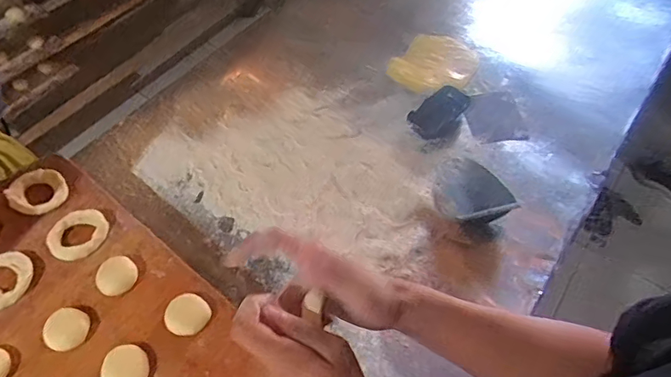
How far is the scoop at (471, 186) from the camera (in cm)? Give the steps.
Edge pixels: (434, 202), (518, 202)
Actual span ~ 11.8 cm
Apparent span = 518 - 434 = 84 px
Focal length ~ 490 px
Distance from the camera = focal length * actual span / apparent span = 490 * 11.8 / 84 = 68.8 cm
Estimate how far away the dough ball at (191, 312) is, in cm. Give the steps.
Edge pixels: (163, 314), (212, 314)
Actual span ~ 5.2 cm
Apparent span = 212 - 163 = 49 px
Distance from the camera = focal length * actual span / apparent span = 490 * 5.2 / 49 = 52.0 cm
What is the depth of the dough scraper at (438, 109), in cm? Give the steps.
Edge pixels: (417, 134), (466, 94)
Actual span ~ 9.9 cm
Apparent span = sqrt((466 - 417)**2 + (134 - 94)**2) = 63 px
Distance from the camera = focal length * actual span / apparent span = 490 * 9.9 / 63 = 77.0 cm
